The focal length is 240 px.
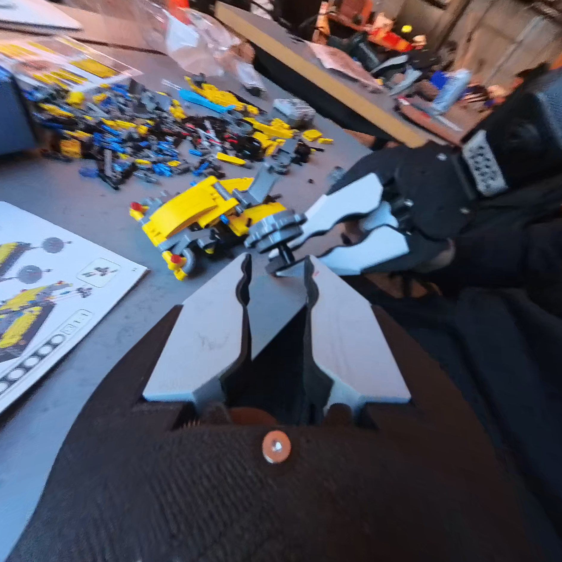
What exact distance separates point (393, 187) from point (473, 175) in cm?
5.4

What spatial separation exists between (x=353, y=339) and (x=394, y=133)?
2.176 ft

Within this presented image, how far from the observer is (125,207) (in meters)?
0.232

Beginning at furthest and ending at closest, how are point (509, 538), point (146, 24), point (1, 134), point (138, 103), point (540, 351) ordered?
point (146, 24), point (138, 103), point (1, 134), point (540, 351), point (509, 538)

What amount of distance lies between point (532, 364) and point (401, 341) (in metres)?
0.167

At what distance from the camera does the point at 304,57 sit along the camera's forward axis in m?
0.616

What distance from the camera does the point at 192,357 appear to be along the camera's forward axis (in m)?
0.073

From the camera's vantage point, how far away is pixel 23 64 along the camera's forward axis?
31.0 cm

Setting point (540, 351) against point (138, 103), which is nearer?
point (540, 351)

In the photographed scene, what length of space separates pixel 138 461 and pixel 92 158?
0.314 meters

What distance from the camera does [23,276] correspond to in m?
0.164

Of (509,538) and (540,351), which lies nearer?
(509,538)

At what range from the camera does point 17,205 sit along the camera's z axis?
194 mm

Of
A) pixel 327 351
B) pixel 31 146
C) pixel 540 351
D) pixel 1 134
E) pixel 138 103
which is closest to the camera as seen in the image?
pixel 327 351

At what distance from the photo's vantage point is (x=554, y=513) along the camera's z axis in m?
0.127

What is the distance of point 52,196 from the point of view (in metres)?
0.210

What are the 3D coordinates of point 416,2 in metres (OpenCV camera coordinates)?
(2.561, -5.208, 4.485)

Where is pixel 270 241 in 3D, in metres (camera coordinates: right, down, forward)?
(-0.006, -0.021, 0.131)

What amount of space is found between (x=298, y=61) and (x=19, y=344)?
0.789m

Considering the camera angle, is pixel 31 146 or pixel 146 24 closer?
pixel 31 146

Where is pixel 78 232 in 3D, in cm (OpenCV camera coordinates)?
(-16.8, -4.0, 19.9)

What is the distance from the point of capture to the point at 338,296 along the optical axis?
9.8 centimetres

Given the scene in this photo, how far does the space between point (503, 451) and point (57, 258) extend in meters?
0.332
